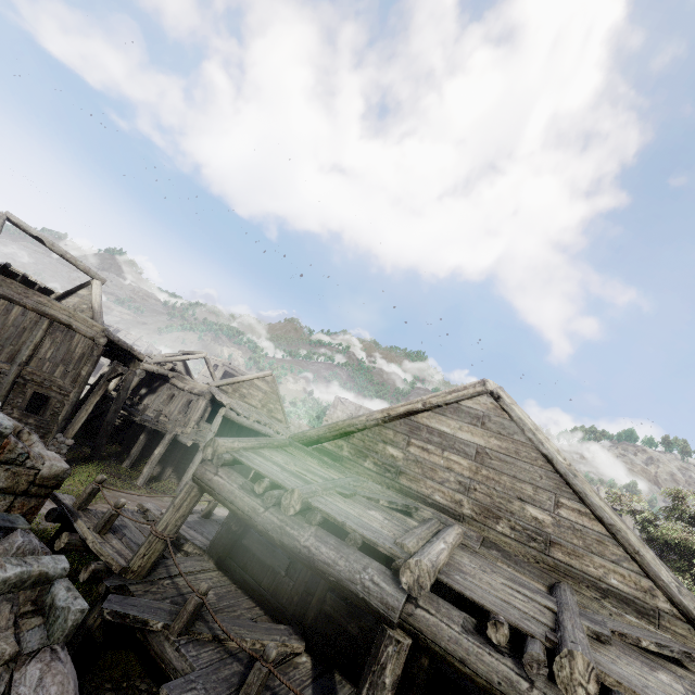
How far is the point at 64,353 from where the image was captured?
15.5 meters

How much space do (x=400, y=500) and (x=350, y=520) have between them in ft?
5.79

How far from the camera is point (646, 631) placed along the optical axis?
5004 mm

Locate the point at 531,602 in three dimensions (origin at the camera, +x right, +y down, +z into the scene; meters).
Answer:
(2.59, 3.58, 4.89)

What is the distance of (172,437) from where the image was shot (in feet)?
59.6

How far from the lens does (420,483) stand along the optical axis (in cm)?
750

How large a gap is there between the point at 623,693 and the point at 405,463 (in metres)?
4.57

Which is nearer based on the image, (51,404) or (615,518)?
(615,518)

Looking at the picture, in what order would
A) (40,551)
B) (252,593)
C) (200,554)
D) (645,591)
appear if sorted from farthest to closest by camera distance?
(200,554) → (252,593) → (645,591) → (40,551)

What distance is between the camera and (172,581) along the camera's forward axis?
6656 mm

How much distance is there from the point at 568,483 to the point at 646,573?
155 centimetres

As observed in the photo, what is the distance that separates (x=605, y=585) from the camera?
18.5 ft

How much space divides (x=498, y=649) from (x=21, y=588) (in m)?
5.91

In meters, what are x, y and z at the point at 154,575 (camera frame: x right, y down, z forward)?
(-3.64, 4.29, 6.56)

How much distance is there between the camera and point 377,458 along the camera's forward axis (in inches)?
321

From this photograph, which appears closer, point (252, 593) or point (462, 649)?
point (462, 649)

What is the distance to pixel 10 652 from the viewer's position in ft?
12.4

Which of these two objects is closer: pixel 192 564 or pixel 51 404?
pixel 192 564

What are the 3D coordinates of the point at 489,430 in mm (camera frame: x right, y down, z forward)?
(3003, 1760, 7363)

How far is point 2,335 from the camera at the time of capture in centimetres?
1375

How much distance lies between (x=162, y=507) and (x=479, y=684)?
598 inches

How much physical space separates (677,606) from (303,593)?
6205mm

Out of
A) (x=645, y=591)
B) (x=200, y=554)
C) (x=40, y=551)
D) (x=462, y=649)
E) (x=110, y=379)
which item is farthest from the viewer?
(x=110, y=379)
